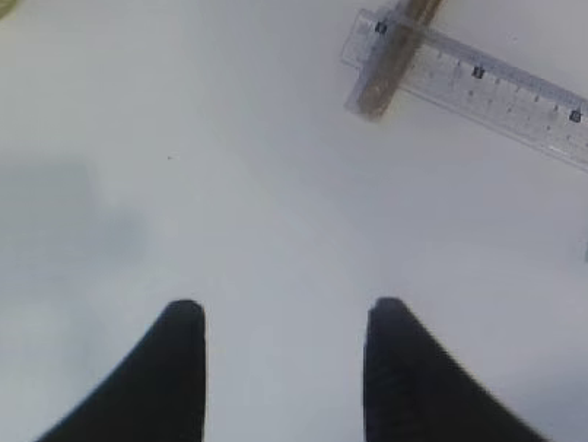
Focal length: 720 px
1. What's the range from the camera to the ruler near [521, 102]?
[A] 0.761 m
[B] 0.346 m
[B] 0.346 m
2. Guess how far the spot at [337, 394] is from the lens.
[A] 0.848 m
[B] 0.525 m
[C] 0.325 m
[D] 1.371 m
[C] 0.325 m
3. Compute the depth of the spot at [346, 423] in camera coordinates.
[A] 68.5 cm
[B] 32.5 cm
[B] 32.5 cm
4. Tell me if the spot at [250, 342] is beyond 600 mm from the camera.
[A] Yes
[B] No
[B] No
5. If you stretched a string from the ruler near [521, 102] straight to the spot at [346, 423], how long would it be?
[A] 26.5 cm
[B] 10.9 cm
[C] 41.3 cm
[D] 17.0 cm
[D] 17.0 cm
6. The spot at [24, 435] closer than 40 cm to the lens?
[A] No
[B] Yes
[B] Yes
